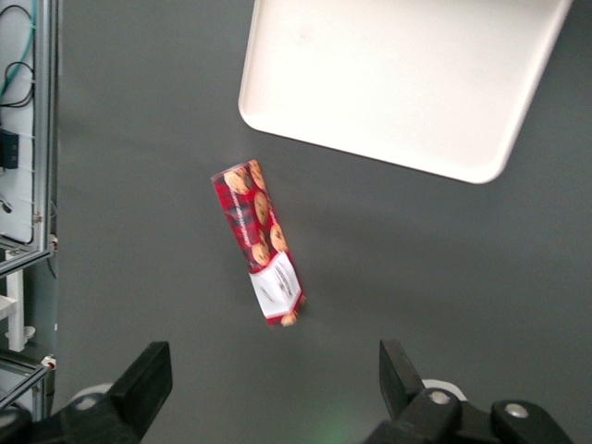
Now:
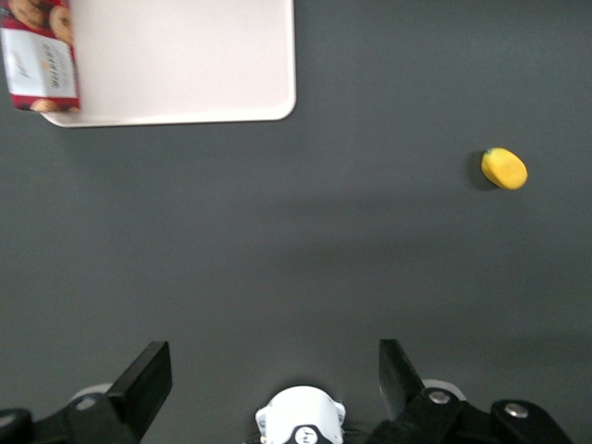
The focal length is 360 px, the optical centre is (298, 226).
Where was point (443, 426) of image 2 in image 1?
on the gripper
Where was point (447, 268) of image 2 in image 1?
[578, 382]
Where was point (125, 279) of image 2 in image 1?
[231, 279]
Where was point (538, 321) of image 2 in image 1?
out of view
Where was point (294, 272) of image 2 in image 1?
[402, 327]
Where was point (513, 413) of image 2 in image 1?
on the gripper
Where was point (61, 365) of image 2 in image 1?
[143, 339]
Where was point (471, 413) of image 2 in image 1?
on the gripper
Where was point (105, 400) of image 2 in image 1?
on the gripper
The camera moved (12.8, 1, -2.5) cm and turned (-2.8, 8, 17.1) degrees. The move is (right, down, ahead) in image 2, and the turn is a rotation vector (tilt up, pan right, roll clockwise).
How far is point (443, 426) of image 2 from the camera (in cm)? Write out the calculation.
Same point in image 1: it moves with the camera, so can't triangulate
Depth by eye ~ 9.0 cm
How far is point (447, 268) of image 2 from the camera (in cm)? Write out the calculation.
Same point in image 1: (578, 382)
Lens distortion: small
Without the rotation = (578, 382) rotated by (2.8, -8, -17.1) degrees = (529, 276)
Shift in x = 529 - 447 = 82 px
Pixels from centre = 529 - 298 = 231 px
Depth = (focal length * move right - pixels from centre * move ahead) / shift = (360 * 12.8 - 231 * (-2.5)) / 82 = (4608 - (-577.5)) / 82 = 5185.5 / 82 = 63.2 cm
